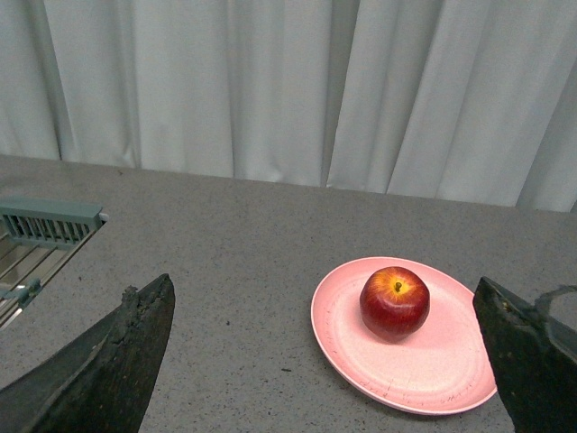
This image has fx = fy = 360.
If you stood opposite the camera facing the lens, which side is the apple on, right or left? left
If the apple were shoved to the left across the picture, would it head toward the middle or the edge? the middle
